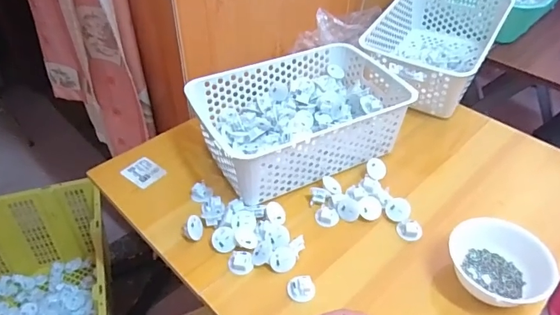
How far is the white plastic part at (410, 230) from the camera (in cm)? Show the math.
Opposite edges: (396, 230), (422, 230)
Actual size ≈ 3.6 cm
Size in the image = 422 - 396 = 26 px
Focal length ≈ 430 px
Depth = focal length * actual size / size in the image = 430 * 3.6 / 26 = 59.5 cm
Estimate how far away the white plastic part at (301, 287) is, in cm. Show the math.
Opposite edges: (286, 288), (315, 288)
Actual size ≈ 3.6 cm
Size in the image = 315 - 286 = 29 px
Depth = focal length * actual size / size in the image = 430 * 3.6 / 29 = 53.4 cm
